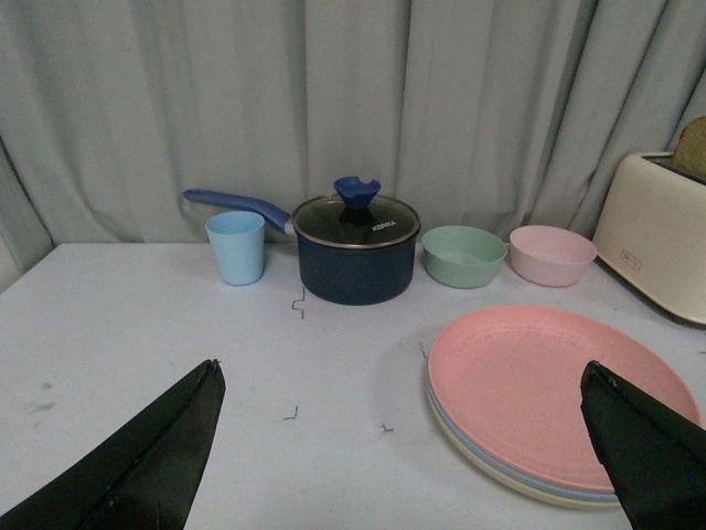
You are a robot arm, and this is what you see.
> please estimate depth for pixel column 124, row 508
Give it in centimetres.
6.6 centimetres
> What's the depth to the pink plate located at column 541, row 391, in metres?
0.427 metres
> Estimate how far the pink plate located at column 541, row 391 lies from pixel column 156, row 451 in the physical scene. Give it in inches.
16.7 inches
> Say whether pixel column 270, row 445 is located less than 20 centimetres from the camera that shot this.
no
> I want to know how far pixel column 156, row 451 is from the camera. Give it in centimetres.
7.3 centimetres
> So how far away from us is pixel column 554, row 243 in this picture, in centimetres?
67.5 centimetres
